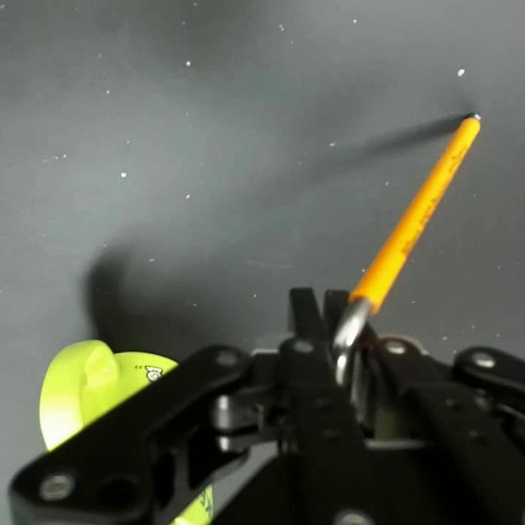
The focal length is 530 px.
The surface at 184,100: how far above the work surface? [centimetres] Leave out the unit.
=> 0.0
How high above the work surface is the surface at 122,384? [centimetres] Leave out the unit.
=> 3.1
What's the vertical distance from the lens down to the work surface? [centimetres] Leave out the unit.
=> 23.6
